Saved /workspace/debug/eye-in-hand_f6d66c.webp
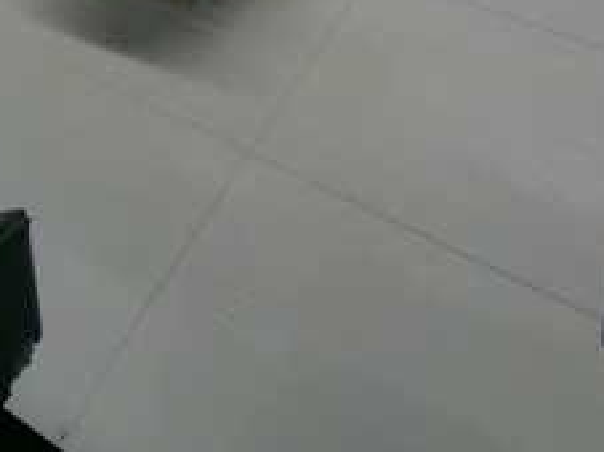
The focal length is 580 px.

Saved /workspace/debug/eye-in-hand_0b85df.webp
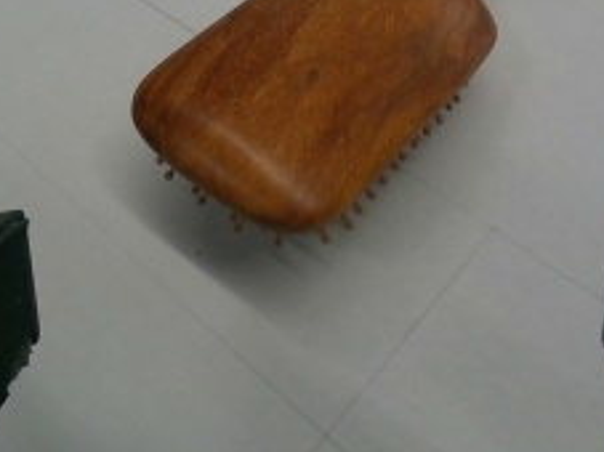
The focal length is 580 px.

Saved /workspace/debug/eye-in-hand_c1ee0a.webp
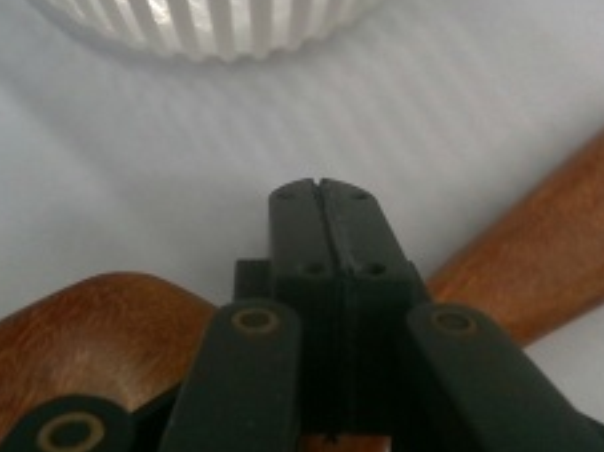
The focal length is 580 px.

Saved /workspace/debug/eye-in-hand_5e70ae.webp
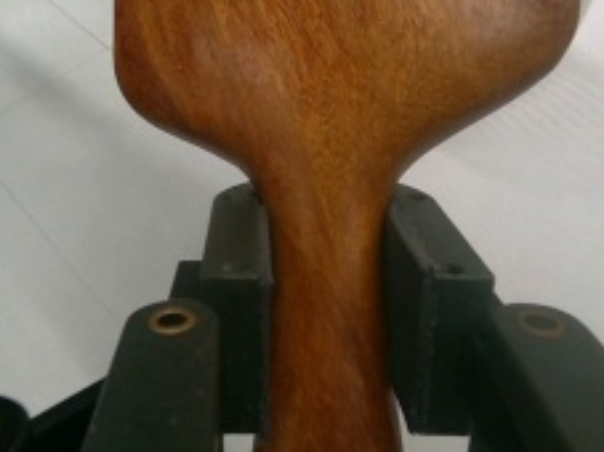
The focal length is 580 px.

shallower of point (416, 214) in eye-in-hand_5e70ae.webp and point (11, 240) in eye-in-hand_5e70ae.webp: point (416, 214) in eye-in-hand_5e70ae.webp
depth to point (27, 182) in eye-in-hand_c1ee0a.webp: 0.128 meters
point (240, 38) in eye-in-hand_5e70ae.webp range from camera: 0.086 meters
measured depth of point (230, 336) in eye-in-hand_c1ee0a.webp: 0.068 meters
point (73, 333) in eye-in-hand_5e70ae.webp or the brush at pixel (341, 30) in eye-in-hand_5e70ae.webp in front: the brush at pixel (341, 30) in eye-in-hand_5e70ae.webp
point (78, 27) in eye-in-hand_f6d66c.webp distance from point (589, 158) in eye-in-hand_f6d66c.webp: 0.195 meters
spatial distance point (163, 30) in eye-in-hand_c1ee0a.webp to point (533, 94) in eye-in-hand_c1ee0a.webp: 0.083 meters
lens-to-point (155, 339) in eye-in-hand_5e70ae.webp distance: 0.067 meters
